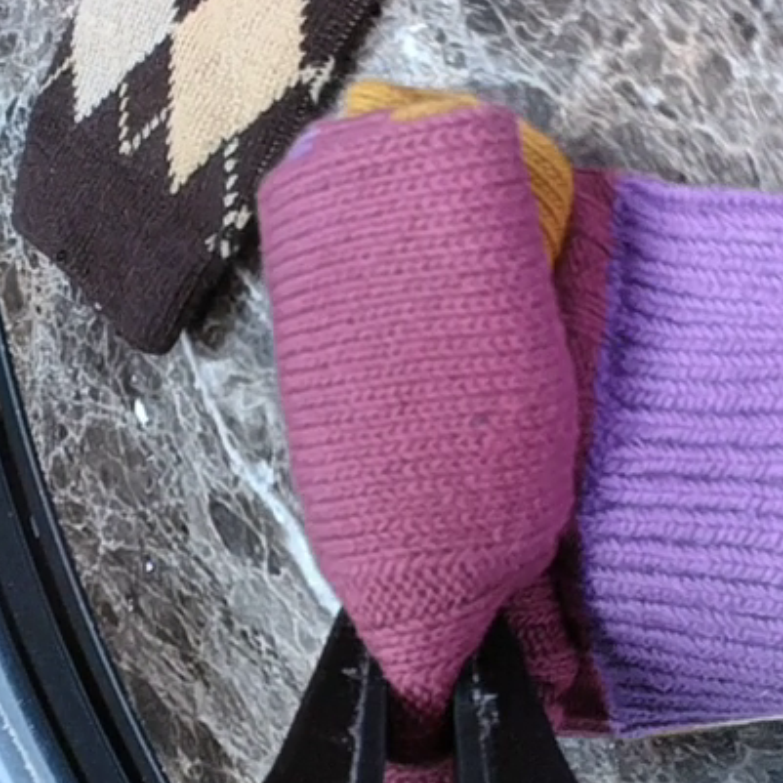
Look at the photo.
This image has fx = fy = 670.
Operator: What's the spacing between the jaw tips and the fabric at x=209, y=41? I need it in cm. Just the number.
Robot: 10.6
